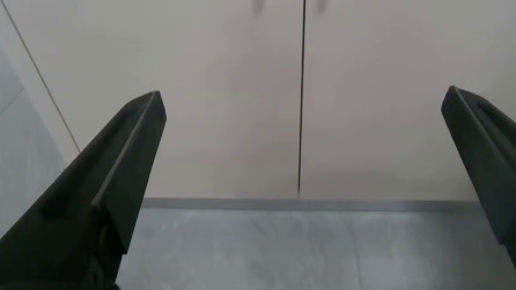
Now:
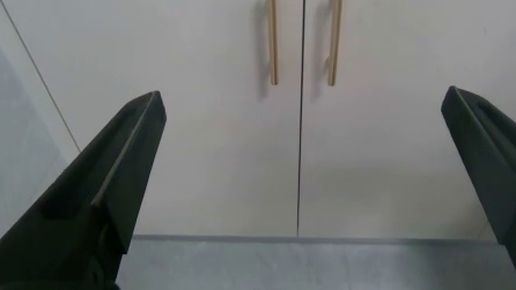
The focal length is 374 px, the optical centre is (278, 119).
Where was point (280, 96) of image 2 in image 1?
[279, 6]
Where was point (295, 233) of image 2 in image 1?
[296, 195]
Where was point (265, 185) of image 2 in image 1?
[262, 131]
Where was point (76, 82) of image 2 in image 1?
out of view
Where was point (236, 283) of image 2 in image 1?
[230, 253]
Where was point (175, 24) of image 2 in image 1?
out of view
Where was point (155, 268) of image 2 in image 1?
[140, 238]
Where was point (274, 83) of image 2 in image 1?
out of view
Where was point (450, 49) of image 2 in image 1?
out of view
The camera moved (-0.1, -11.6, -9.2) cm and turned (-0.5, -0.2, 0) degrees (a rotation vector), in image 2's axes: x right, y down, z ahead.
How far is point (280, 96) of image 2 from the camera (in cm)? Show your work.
Same point in image 1: (279, 6)
Lens distortion: small
Without the rotation = (279, 6) rotated by (0.5, 0.2, 0) degrees = (280, 2)
Parallax in y = 2 - 96 = -94 px
Pixels from centre = 2 - 119 = -117 px
Depth = (focal length × move down - pixels from centre × move ahead) / parallax = (374 × (-11.6) - (-117) × (-9.2)) / (-94) = (-4338.4 - 1076.4) / (-94) = -5414.8 / (-94) = 57.6 cm
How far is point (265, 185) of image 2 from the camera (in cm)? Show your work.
Same point in image 1: (262, 131)
Lens distortion: small
Without the rotation = (262, 131) rotated by (0.5, 0.2, 0) degrees = (263, 128)
Parallax in y = 128 - 185 = -57 px
Pixels from centre = 128 - 119 = 9 px
Depth = (focal length × move down - pixels from centre × move ahead) / parallax = (374 × (-11.6) - 9 × (-9.2)) / (-57) = (-4338.4 - (-82.8)) / (-57) = -4255.6 / (-57) = 74.7 cm
